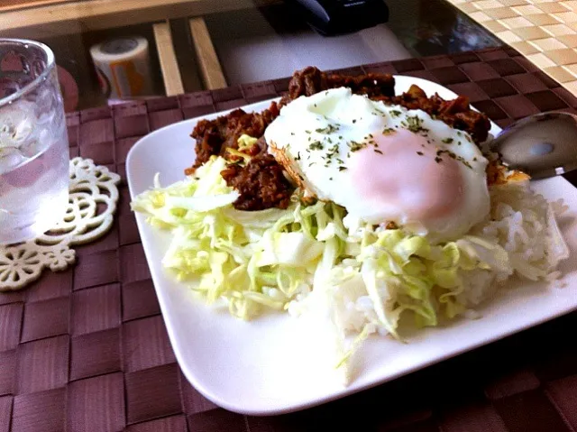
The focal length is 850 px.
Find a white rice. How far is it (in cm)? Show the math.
Position in the image: (499, 226)
Opposite edges: (291, 313), (564, 210)
Size in the image = √((564 − 291)² + (313 − 210)²) = 292 px
True size ≈ 12.0 cm
Depth = focal length × true size ÷ size in the image = 850 × 12.0 ÷ 292 = 34.9 cm
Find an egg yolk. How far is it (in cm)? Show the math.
Position in the image: (407, 176)
Opposite edges: (351, 155), (463, 197)
Size in the image = √((463 − 351)² + (197 − 155)²) = 120 px
True size ≈ 5.1 cm
Depth = focal length × true size ÷ size in the image = 850 × 5.1 ÷ 120 = 36.1 cm
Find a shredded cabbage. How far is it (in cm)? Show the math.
Position in the image: (315, 260)
Opposite edges: (132, 206), (543, 274)
Size in the image = √((543 − 132)² + (274 − 206)²) = 417 px
True size ≈ 17.4 cm
Depth = focal length × true size ÷ size in the image = 850 × 17.4 ÷ 417 = 35.5 cm
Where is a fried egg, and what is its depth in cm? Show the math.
Position in the image: (382, 163)
Opposite edges: (272, 122), (489, 203)
Size in the image = √((489 − 272)² + (203 − 122)²) = 232 px
True size ≈ 9.9 cm
Depth = focal length × true size ÷ size in the image = 850 × 9.9 ÷ 232 = 36.3 cm
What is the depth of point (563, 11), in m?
0.581
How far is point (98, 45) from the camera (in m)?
0.574
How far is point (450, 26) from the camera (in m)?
0.579
